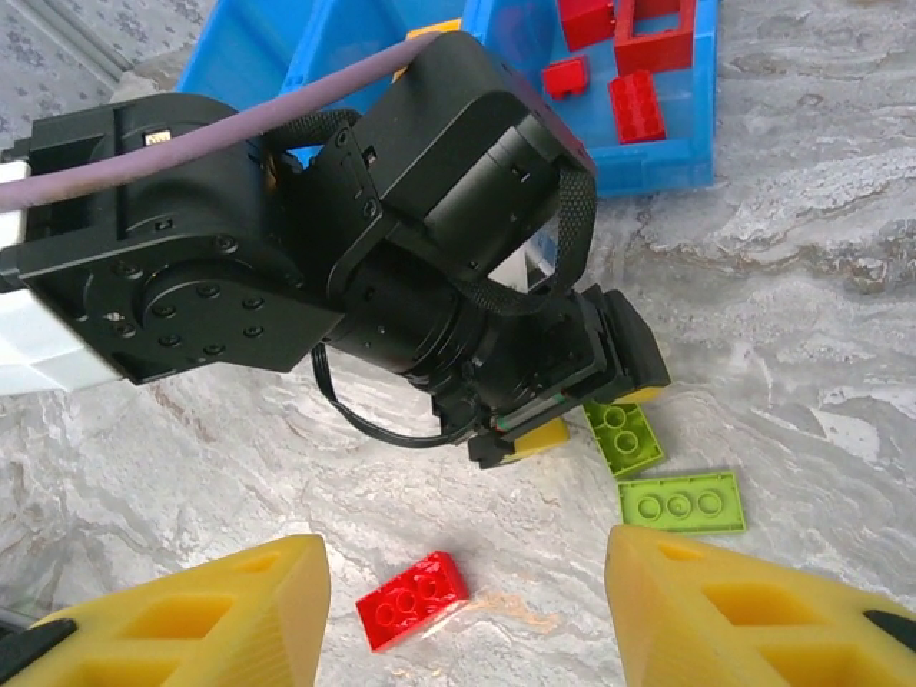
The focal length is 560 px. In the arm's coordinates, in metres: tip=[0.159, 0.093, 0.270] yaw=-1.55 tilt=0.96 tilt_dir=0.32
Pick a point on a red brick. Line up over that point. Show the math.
Red brick: at (412, 596)
Where the gripper would land: (650, 596)
Offset right in the picture ≈ -0.137 m
Offset up in the picture ≈ 0.004 m
Picture right, in the arm's axes = (cos(yaw), sin(yaw)) = (cos(-1.55), sin(-1.55)) = (0.021, -1.000)
Picture up, in the arm's axes = (-sin(yaw), cos(yaw)) = (1.000, 0.021)
Move = offset right * picture right + offset up * picture up = -0.137 * (0.021, -1.000) + 0.004 * (1.000, 0.021) = (0.001, 0.137) m
Target = tip + move = (0.159, 0.093) + (0.001, 0.137) = (0.160, 0.230) m
Length of the move = sqrt(0.001^2 + 0.137^2) = 0.137 m
Lined up already (within 0.02 m)? 0.137 >= 0.02, so no
